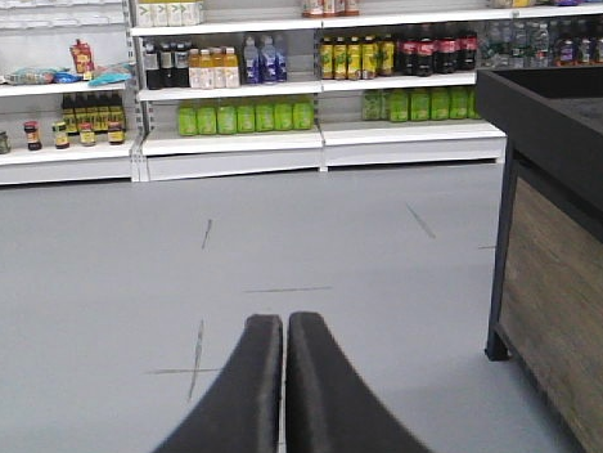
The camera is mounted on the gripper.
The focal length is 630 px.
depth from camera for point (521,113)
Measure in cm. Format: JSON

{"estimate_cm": 125.5}

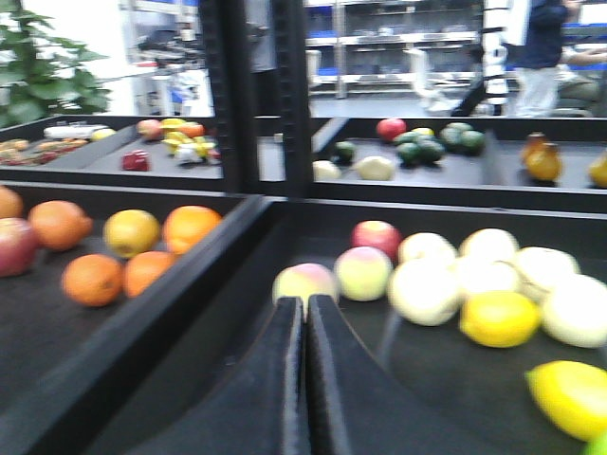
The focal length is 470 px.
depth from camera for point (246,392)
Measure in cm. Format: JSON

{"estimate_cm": 7.4}

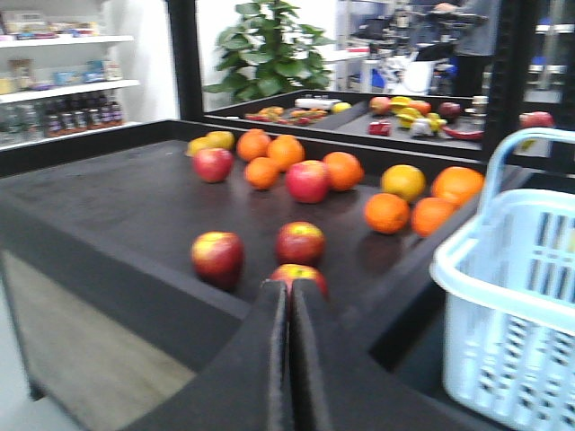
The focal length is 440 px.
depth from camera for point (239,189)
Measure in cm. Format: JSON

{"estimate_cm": 105.8}

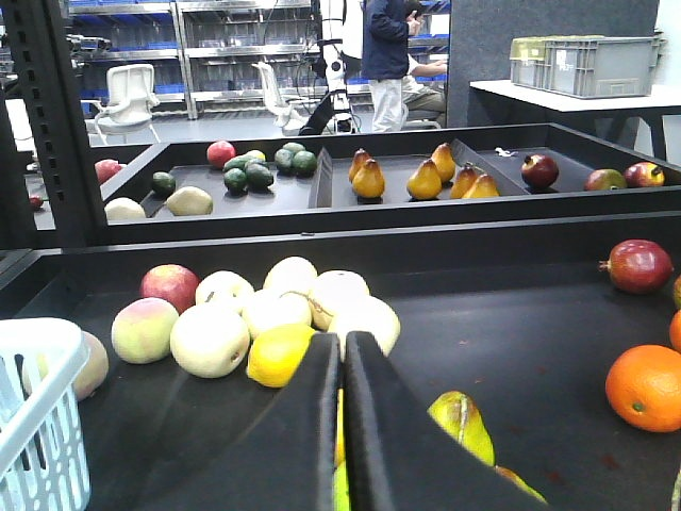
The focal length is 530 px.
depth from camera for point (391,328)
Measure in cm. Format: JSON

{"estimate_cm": 58.4}

